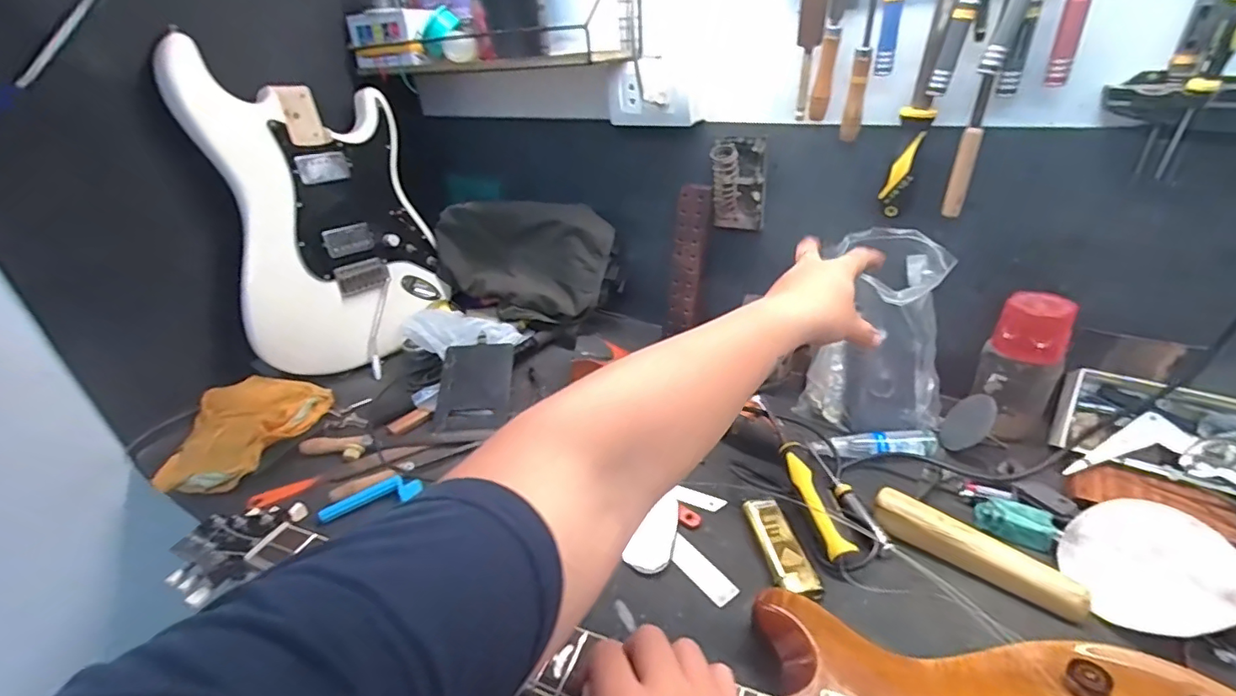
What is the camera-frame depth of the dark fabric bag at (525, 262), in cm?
87.9
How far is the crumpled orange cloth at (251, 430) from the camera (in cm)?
70.2
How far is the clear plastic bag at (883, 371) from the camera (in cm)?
62.8
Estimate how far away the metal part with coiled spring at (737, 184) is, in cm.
69.0
